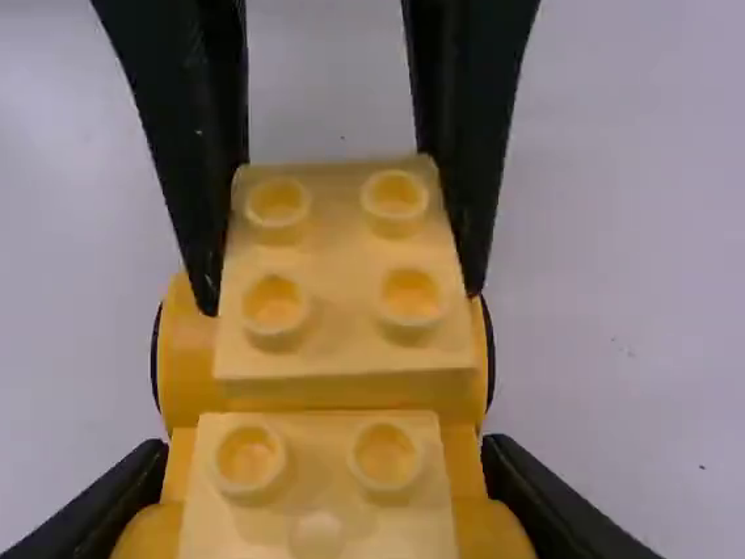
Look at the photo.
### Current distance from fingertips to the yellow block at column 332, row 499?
~1.5 in

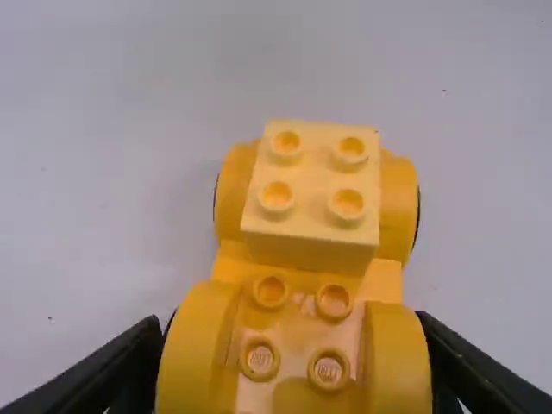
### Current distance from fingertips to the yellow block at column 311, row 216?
~1.4 in

